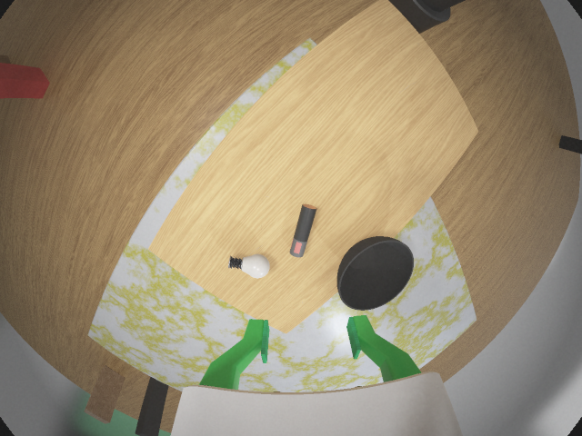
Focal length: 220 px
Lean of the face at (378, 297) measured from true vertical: 15 degrees
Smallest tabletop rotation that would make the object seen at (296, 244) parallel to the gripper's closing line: 76 degrees
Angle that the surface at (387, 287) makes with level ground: 70 degrees
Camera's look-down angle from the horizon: 68 degrees
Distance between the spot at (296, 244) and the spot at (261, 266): 2 in
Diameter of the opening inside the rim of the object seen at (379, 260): 4 in
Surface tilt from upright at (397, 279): 17 degrees
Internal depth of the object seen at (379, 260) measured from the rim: 2 in
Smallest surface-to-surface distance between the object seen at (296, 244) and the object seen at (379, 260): 2 in
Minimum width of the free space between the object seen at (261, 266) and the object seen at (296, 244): 1 in
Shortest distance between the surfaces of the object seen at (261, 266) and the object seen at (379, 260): 3 in
